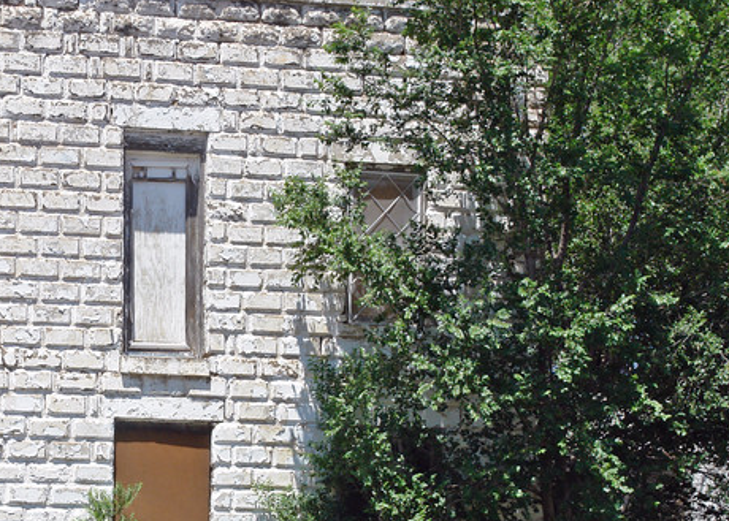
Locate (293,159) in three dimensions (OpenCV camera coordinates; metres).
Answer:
(-0.78, -1.12, 21.06)

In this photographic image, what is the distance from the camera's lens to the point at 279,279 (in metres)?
20.9

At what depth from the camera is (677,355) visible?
1953 centimetres

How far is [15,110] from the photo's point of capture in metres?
20.1

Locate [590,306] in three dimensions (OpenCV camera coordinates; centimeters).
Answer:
(226, 47, 1927)

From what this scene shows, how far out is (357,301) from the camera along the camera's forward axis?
21070 millimetres

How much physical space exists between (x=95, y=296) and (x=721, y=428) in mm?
6819

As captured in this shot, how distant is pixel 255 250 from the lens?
20.8 m

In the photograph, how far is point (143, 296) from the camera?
20.6 metres

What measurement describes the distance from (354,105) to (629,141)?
10.5 feet

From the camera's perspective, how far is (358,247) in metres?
19.8

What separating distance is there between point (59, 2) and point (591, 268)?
635 cm

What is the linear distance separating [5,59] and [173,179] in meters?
2.24

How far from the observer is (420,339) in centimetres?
1973

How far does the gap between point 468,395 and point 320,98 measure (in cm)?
403

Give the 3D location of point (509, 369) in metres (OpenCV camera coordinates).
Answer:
(1.48, 1.12, 19.55)

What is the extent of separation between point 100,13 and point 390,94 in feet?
10.7

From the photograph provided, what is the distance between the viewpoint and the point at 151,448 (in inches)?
801
